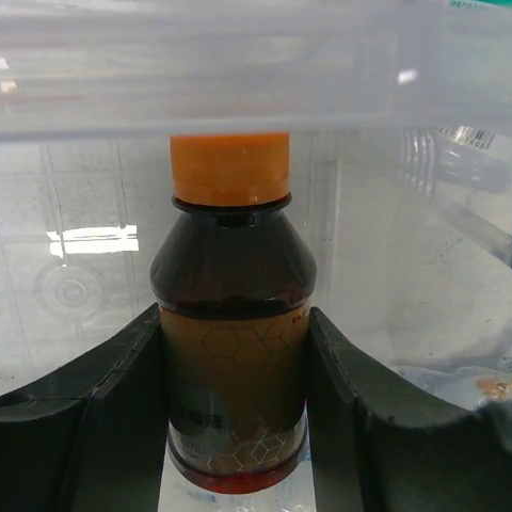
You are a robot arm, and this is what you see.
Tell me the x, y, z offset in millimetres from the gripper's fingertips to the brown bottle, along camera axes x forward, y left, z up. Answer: (-41, 0, 17)
